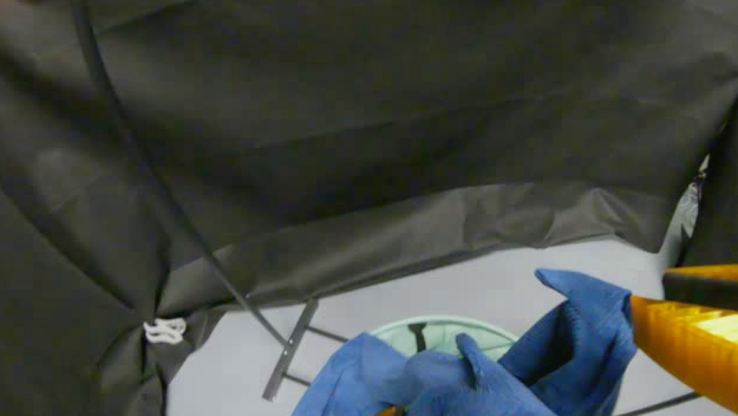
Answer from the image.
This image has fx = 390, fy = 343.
[request] Let me know the depth of point column 185, row 193. A rough figure will do.
[reply] About 27 inches.
[request] Which of point column 679, row 236 and point column 328, row 13 is the camera farther from?
[reply] The more distant is point column 679, row 236.
[request] Depth comparison between point column 234, row 305 and point column 648, row 109: which is farther?
[reply] I'd go with point column 234, row 305.
[request] How far from the camera would you say point column 195, row 140 is? A rough figure will do.
[reply] The depth is 24 inches.
